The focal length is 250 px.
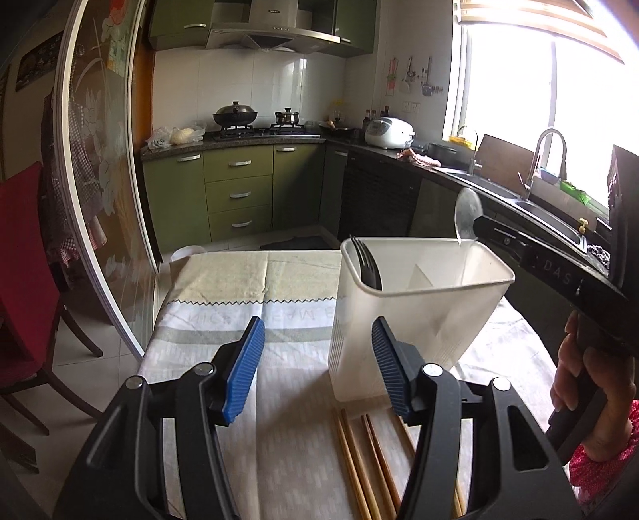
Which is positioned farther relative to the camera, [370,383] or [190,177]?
[190,177]

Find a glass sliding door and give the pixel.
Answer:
(112, 200)

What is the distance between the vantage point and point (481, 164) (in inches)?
43.84

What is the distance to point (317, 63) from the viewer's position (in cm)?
169.2

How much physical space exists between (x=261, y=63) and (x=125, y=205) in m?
1.576

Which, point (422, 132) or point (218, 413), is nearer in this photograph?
point (218, 413)

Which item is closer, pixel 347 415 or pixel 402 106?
pixel 347 415

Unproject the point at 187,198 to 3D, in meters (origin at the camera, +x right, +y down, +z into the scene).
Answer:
(-0.841, -0.417, 1.404)

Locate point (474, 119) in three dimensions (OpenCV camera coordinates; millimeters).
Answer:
(1055, -961, 1196)

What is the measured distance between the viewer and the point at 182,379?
70mm

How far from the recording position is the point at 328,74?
1802mm

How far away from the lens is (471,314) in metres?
0.162

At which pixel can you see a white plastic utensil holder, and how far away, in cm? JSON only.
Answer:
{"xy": [399, 320], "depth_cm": 14.7}

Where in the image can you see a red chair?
(24, 280)

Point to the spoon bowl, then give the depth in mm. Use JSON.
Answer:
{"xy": [467, 216], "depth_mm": 179}

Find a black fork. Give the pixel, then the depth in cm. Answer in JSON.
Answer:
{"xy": [368, 264], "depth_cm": 17.5}

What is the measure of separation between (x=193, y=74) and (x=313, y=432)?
219.6 centimetres

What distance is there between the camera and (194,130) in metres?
1.414

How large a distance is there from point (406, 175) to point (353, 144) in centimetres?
52.9

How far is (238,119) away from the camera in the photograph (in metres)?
1.416

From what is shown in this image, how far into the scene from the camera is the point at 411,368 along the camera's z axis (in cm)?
7.6

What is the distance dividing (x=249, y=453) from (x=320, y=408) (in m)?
0.087
